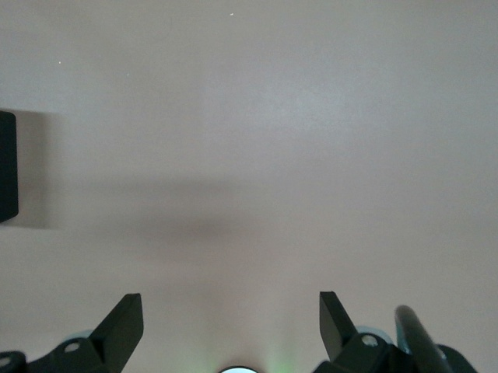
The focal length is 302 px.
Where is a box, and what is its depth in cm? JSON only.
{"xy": [6, 167], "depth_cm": 60.3}
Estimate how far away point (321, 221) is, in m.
0.66
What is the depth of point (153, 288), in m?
0.69
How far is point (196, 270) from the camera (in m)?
0.68
